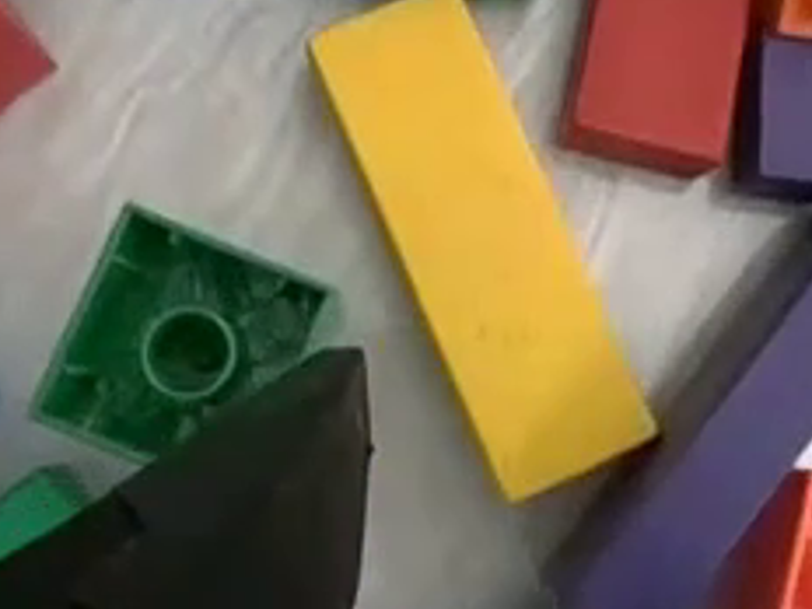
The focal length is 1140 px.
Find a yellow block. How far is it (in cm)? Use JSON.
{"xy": [477, 239], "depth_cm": 17.0}
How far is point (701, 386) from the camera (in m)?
0.178
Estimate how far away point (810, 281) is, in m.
0.171
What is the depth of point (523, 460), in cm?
16.6
